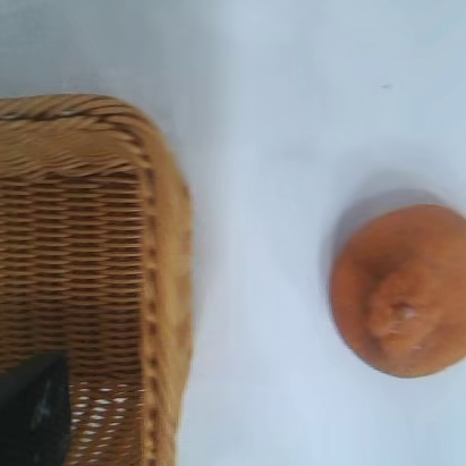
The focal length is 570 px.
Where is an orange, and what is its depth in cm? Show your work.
Position in the image: (413, 289)
Endpoints: (391, 210), (435, 372)
Apparent size = √((435 - 391)² + (372 - 210)²) = 168 px
True size ≈ 8.9 cm
Distance = focal length · true size / apparent size = 570 · 8.9 / 168 = 30.2 cm
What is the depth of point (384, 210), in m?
0.313
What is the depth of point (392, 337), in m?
0.296
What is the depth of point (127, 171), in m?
0.327
